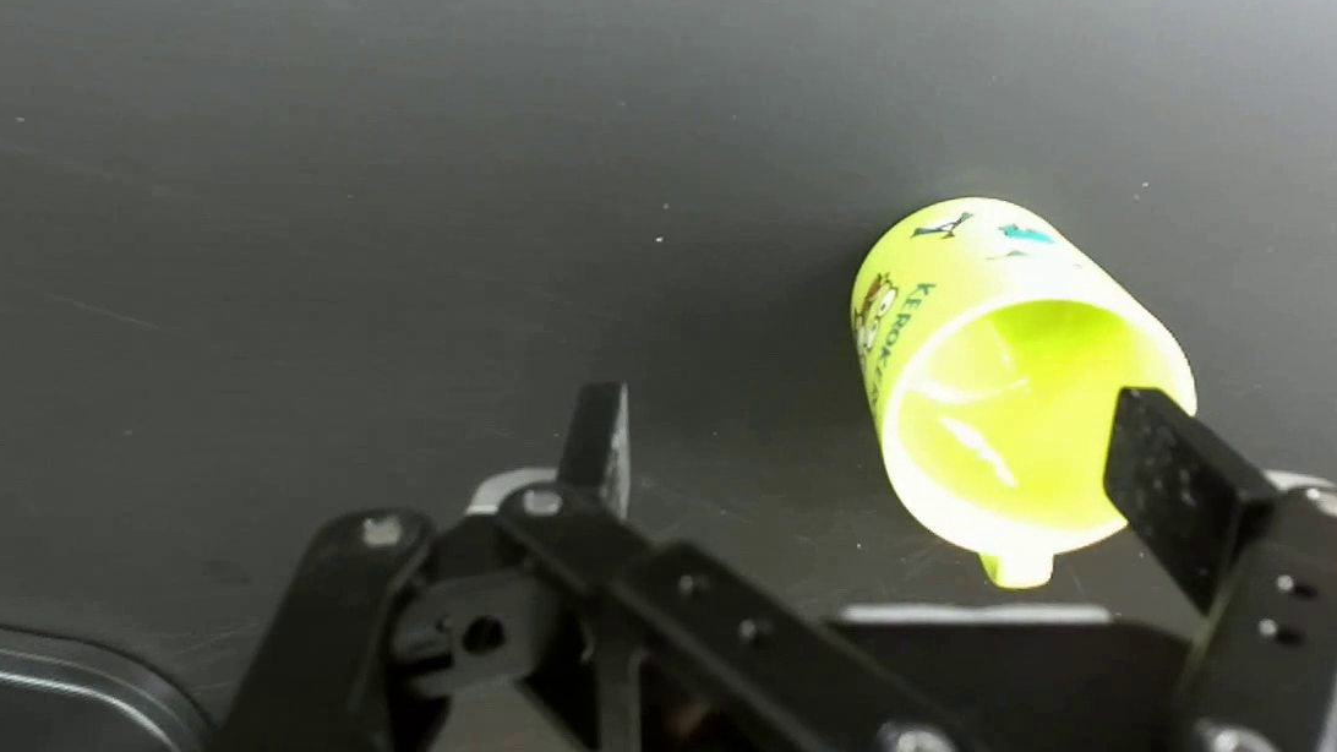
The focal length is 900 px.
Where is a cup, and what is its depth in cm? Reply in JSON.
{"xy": [1002, 333], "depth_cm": 32.7}
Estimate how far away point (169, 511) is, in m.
0.394
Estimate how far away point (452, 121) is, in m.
0.323
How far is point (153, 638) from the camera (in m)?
0.424
